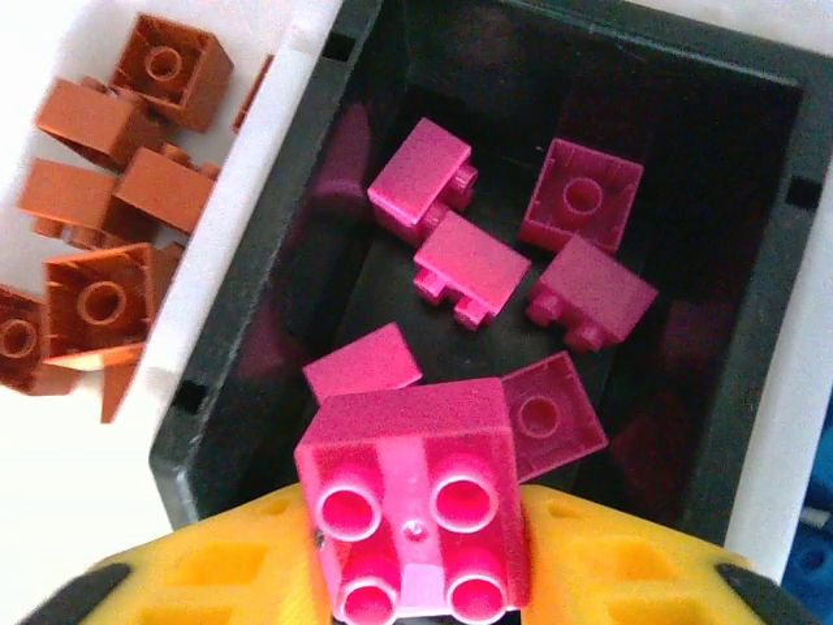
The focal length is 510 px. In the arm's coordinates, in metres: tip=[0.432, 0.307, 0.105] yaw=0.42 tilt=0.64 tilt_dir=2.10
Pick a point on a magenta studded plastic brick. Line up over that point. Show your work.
Magenta studded plastic brick: pixel (414, 501)
Where the gripper would land: (420, 511)
Offset right in the picture ≈ 0.000 m
Offset up in the picture ≈ 0.005 m
Picture right, in the arm's axes = (cos(yaw), sin(yaw)) = (cos(0.42), sin(0.42)) = (0.913, 0.408)
Picture up, in the arm's axes = (-sin(yaw), cos(yaw)) = (-0.408, 0.913)
Move = offset right · picture right + offset up · picture up = 0.000 · (0.913, 0.408) + 0.005 · (-0.408, 0.913) = (-0.002, 0.005) m
Target = tip + move = (0.432, 0.307) + (-0.002, 0.005) = (0.430, 0.312) m
Length of the move = √((-0.002)² + 0.005²) = 0.005 m
Lined up before moving (within 0.02 m)? 0.005 < 0.02, so yes
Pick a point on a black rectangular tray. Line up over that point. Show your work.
Black rectangular tray: pixel (768, 261)
Where the gripper would land: (420, 511)
Offset right in the picture ≈ 0.075 m
Offset up in the picture ≈ 0.051 m
Picture right, in the arm's axes = (cos(yaw), sin(yaw)) = (cos(0.42), sin(0.42)) = (0.913, 0.408)
Picture up, in the arm's axes = (-sin(yaw), cos(yaw)) = (-0.408, 0.913)
Move = offset right · picture right + offset up · picture up = 0.075 · (0.913, 0.408) + 0.051 · (-0.408, 0.913) = (0.048, 0.077) m
Target = tip + move = (0.432, 0.307) + (0.048, 0.077) = (0.480, 0.384) m
Length of the move = √(0.048² + 0.077²) = 0.091 m
Lined up before moving (within 0.02 m)? 0.091 ≥ 0.02, so no
